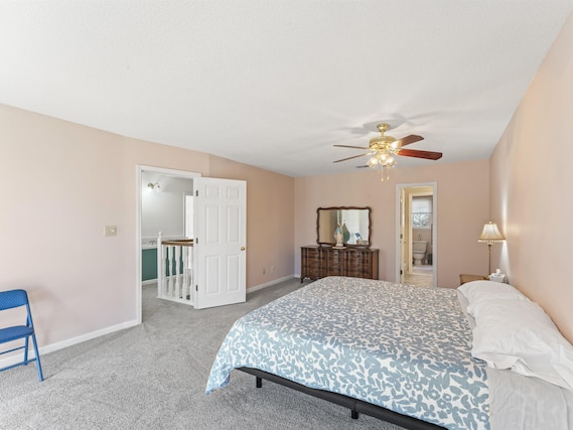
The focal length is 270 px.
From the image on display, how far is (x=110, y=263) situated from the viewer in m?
3.46

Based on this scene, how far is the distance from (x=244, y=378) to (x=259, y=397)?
0.32 metres

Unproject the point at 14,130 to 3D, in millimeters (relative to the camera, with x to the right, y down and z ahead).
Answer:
(-2572, -803, 2745)

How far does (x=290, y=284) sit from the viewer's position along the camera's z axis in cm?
571

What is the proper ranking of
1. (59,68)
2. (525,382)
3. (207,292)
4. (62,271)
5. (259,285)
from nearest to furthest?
1. (525,382)
2. (59,68)
3. (62,271)
4. (207,292)
5. (259,285)

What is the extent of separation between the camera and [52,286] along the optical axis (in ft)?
9.78

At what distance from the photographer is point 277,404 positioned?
2.05 meters

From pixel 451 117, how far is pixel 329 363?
8.31 feet

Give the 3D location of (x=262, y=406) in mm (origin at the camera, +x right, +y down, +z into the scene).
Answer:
(-172, 1411, 2033)

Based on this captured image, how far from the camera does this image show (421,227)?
8.46 meters

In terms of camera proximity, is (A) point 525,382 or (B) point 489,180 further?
(B) point 489,180

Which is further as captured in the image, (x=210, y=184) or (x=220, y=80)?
(x=210, y=184)

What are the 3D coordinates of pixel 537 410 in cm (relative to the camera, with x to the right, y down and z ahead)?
(113, 88, 117)

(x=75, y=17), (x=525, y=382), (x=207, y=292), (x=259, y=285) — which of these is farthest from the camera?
(x=259, y=285)

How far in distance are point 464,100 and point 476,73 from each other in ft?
1.47

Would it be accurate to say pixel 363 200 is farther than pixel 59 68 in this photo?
Yes

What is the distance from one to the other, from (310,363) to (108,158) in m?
3.27

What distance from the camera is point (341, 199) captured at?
5909 mm

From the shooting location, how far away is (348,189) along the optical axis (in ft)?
19.1

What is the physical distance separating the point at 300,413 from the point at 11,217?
3.13 m

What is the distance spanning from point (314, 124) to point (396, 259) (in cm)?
349

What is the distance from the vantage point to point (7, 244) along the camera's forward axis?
2.70 m

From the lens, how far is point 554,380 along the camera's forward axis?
1.21 metres
